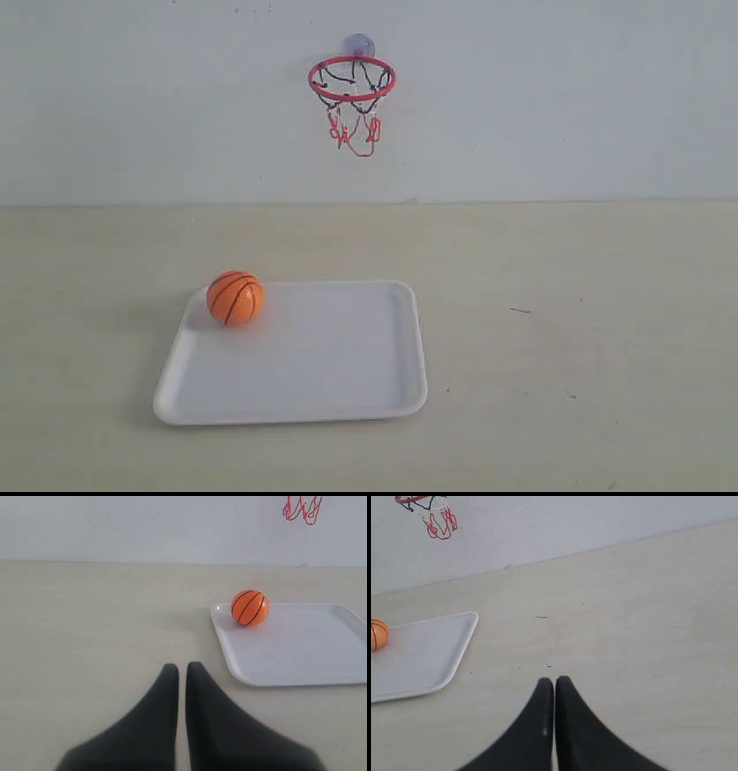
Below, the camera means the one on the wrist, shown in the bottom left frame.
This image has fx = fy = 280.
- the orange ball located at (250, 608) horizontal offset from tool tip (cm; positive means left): -10
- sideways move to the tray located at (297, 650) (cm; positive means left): -17
